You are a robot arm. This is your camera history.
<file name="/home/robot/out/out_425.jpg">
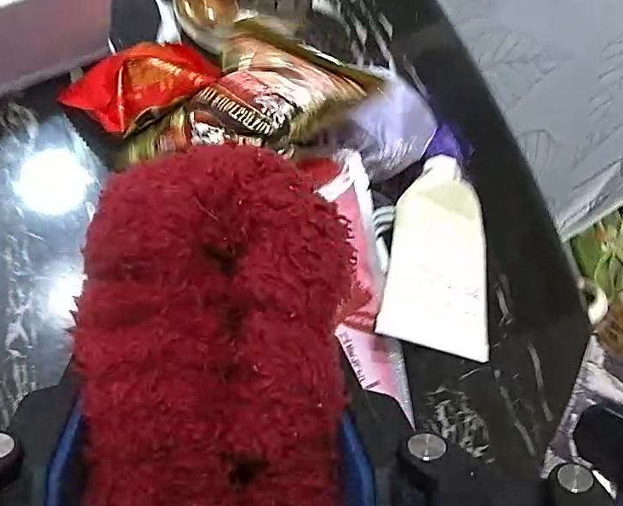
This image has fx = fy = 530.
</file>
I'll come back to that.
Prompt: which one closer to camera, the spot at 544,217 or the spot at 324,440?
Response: the spot at 324,440

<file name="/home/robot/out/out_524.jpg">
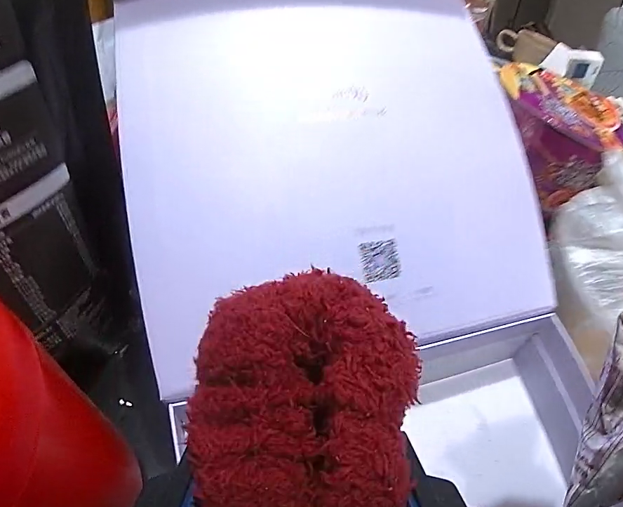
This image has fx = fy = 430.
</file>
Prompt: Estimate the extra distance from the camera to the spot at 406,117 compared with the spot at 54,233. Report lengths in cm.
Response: roughly 5.5 centimeters

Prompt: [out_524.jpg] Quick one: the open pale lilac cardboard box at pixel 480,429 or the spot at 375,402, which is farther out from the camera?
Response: the open pale lilac cardboard box at pixel 480,429

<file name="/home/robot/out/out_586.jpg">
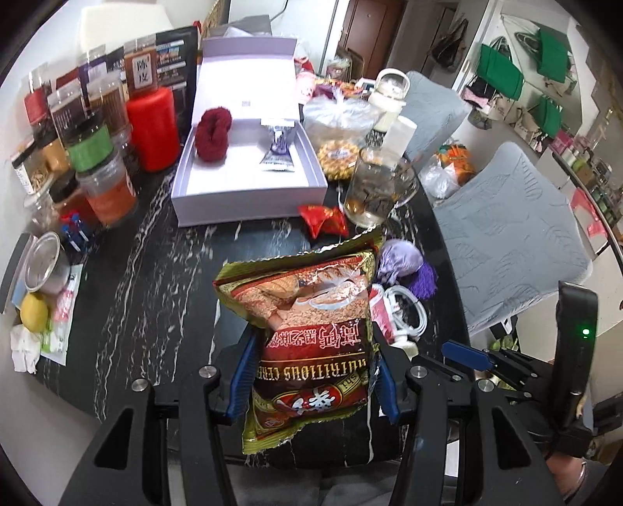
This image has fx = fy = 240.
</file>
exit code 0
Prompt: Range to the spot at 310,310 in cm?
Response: roughly 9.5 centimeters

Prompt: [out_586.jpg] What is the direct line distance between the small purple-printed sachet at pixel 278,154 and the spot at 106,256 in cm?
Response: roughly 33.9 centimeters

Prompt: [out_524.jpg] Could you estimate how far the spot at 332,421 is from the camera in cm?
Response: roughly 8.5 centimeters

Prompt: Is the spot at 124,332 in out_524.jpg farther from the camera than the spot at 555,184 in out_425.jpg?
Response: no

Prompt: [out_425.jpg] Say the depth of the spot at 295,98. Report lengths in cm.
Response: roughly 21.0 centimeters

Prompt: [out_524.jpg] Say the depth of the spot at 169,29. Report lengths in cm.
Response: roughly 20.1 centimeters

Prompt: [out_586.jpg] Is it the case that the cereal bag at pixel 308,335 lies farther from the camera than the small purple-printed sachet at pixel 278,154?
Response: no

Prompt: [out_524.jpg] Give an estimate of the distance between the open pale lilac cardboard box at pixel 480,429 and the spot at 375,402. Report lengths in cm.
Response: roughly 18.2 centimeters

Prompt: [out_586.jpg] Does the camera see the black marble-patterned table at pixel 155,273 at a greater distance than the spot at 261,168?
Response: no

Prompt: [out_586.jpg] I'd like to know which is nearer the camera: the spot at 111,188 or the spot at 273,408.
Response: the spot at 273,408

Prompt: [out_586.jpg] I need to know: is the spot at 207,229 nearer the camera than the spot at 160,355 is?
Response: no

